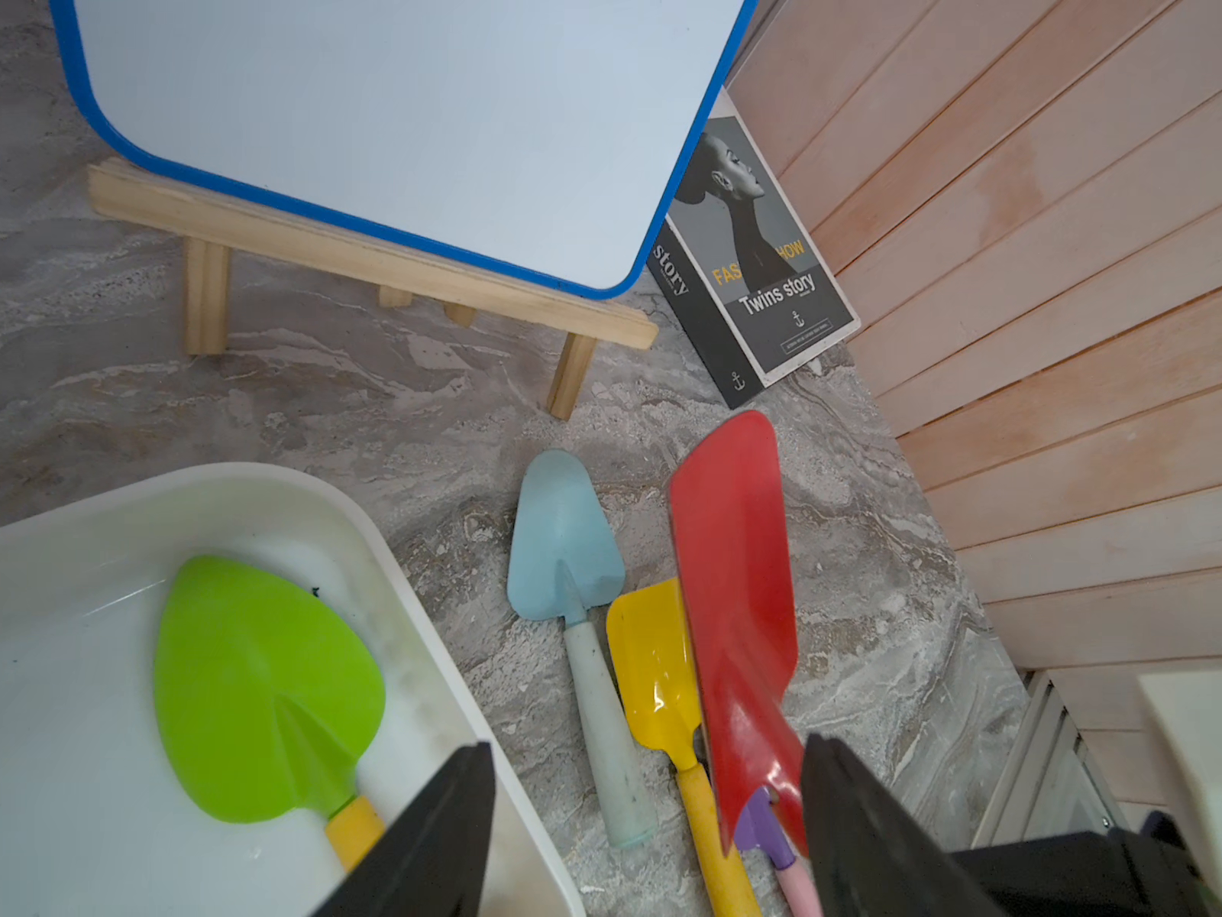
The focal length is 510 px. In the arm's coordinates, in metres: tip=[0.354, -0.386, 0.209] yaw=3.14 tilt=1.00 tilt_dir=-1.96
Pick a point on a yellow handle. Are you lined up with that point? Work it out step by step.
Yellow handle: pixel (353, 829)
Spot straight below the gripper: (448, 736)
Offset right in the picture ≈ -0.032 m
Offset up in the picture ≈ -0.031 m
Picture right, in the arm's axes = (cos(yaw), sin(yaw)) = (cos(3.14), sin(3.14)) = (-1.000, 0.002)
Picture up, in the arm's axes = (-sin(yaw), cos(yaw)) = (-0.002, -1.000)
Move = offset right * picture right + offset up * picture up = -0.032 * (-1.000, 0.002) + (-0.031) * (-0.002, -1.000) = (0.032, 0.031) m
New position = tip + move = (0.354, -0.386) + (0.032, 0.031) = (0.386, -0.355) m
Distance to move = sqrt(0.032^2 + 0.031^2) = 0.045 m
Lined up (within 0.02 m)? 0.045 >= 0.02, so no
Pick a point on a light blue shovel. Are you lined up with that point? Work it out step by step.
Light blue shovel: pixel (567, 575)
Spot straight below the gripper: (448, 736)
Offset right in the picture ≈ 0.056 m
Offset up in the picture ≈ 0.077 m
Picture right, in the arm's axes = (cos(yaw), sin(yaw)) = (cos(3.14), sin(3.14)) = (-1.000, 0.002)
Picture up, in the arm's axes = (-sin(yaw), cos(yaw)) = (-0.002, -1.000)
Move = offset right * picture right + offset up * picture up = 0.056 * (-1.000, 0.002) + 0.077 * (-0.002, -1.000) = (-0.056, -0.077) m
New position = tip + move = (0.354, -0.386) + (-0.056, -0.077) = (0.298, -0.463) m
Distance to move = sqrt((-0.056)^2 + (-0.077)^2) = 0.095 m
Lined up (within 0.02 m)? 0.095 >= 0.02, so no
